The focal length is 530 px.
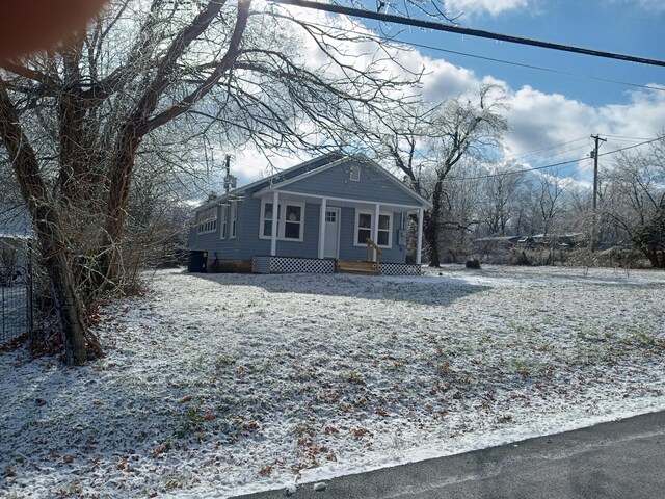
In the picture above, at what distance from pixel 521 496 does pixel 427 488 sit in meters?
0.61

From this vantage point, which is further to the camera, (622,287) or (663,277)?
(663,277)

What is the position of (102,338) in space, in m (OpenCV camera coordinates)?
(-2.73, 1.05, 6.35)

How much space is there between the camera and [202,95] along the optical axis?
8.09m

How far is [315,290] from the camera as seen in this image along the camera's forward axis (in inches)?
472

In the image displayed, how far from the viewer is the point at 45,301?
6934 mm

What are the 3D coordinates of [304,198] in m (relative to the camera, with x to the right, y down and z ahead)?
(-0.99, -1.85, 19.23)

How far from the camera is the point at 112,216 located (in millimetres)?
8023

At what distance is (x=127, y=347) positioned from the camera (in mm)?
6094

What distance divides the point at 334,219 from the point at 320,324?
43.5 feet

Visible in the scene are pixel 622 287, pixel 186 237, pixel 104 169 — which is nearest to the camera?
pixel 104 169

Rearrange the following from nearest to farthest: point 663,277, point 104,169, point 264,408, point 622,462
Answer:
point 622,462 → point 264,408 → point 104,169 → point 663,277

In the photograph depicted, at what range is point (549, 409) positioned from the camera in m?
5.47

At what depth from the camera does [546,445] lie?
4.44m

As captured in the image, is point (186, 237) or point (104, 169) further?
point (186, 237)

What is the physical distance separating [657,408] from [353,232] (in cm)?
1534

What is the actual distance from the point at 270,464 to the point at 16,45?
5704 millimetres

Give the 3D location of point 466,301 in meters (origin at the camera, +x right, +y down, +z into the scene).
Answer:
(2.62, 1.03, 10.52)

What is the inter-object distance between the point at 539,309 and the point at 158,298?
21.9 feet

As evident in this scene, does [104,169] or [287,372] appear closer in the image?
[287,372]

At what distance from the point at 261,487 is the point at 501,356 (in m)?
4.04

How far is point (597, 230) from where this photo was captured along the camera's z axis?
34000 millimetres

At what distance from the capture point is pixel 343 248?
66.5 feet
